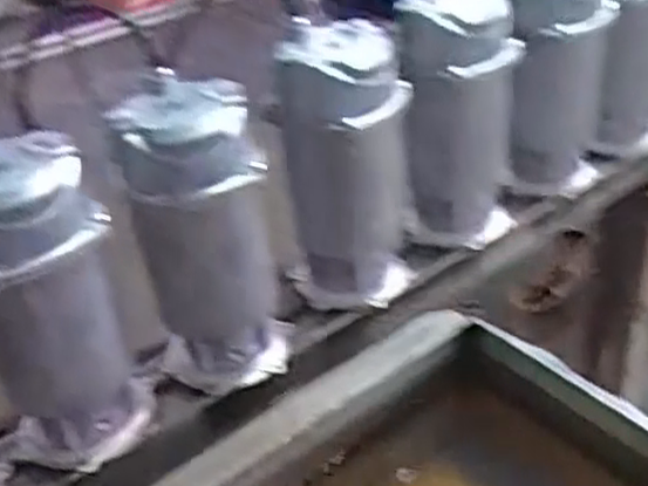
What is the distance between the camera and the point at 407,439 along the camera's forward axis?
104.4cm

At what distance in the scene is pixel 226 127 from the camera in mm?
785

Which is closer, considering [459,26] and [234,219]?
[234,219]

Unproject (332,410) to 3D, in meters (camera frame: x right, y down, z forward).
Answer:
(0.008, 0.169, 0.894)

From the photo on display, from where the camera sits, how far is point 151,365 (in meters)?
0.951

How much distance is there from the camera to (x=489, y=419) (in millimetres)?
1006

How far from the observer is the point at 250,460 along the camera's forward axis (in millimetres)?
878

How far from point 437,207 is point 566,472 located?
14.11 inches

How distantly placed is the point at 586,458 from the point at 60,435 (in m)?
0.546

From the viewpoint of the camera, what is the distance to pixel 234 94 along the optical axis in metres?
0.818

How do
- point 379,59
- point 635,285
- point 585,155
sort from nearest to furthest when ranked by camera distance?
point 379,59
point 585,155
point 635,285

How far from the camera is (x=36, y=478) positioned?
84.5 cm

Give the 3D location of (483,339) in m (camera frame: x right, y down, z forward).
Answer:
(0.177, 0.107, 0.982)

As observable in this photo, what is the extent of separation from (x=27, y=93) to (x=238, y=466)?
0.485 metres

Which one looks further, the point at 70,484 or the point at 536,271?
the point at 536,271

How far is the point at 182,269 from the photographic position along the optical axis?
872 mm

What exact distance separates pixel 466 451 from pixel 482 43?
0.472 metres

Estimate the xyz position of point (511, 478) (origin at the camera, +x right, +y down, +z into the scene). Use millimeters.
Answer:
(214, 269, 1002)

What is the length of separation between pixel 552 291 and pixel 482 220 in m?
1.096

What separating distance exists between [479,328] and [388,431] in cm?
17.3

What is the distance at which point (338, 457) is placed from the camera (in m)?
0.901

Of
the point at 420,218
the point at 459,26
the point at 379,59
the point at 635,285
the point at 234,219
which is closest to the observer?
the point at 234,219
